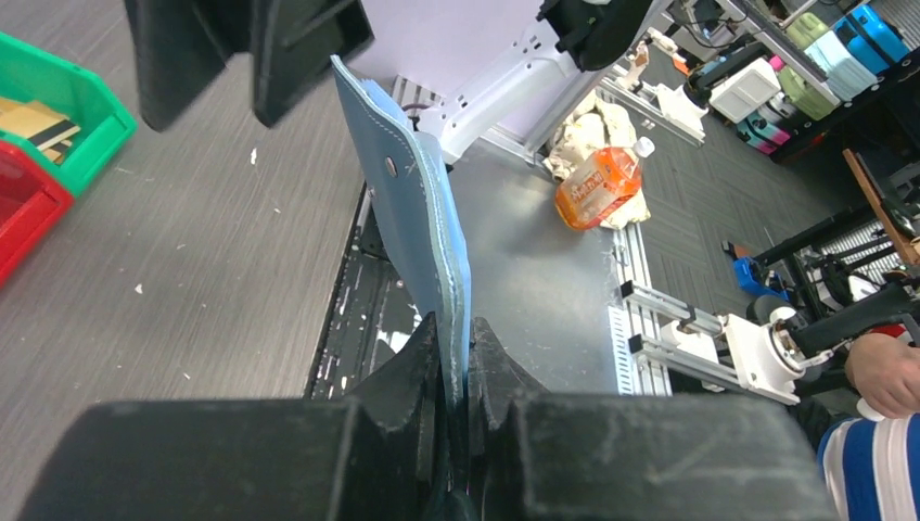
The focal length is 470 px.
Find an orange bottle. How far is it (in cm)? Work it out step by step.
Position in the image: (602, 185)
Opposite edges: (562, 216), (652, 142)
Span in the image = sqrt((652 - 562)^2 + (216 - 142)^2) = 117 px
Physical span ≈ 20.2 cm
Distance = focal length * physical span / span in the image = 470 * 20.2 / 117 = 81.1 cm
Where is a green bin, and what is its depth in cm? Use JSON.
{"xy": [39, 76], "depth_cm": 48.6}
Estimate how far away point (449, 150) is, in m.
0.577
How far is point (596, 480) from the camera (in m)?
0.031
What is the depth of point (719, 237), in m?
3.162
